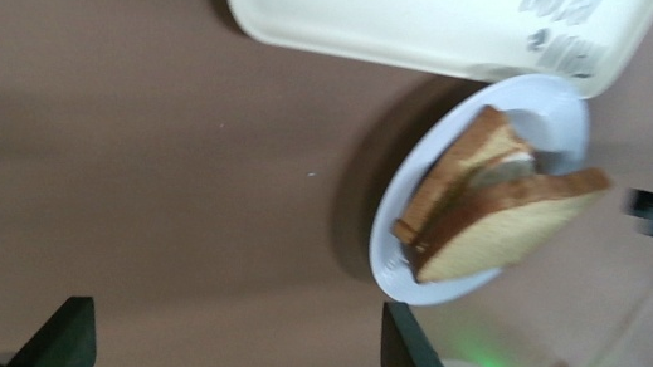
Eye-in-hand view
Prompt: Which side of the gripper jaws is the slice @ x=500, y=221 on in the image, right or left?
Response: right

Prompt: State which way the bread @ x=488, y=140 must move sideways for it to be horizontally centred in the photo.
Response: left

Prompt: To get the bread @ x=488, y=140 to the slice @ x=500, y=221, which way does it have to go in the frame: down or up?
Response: down

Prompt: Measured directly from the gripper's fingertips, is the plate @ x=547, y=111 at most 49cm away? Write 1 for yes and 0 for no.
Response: 1

